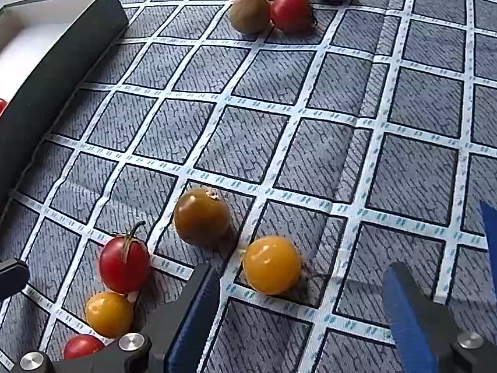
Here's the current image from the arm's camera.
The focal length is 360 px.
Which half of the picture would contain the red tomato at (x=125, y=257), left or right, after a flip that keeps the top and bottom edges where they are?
right

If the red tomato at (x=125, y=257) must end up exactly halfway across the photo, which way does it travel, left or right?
right

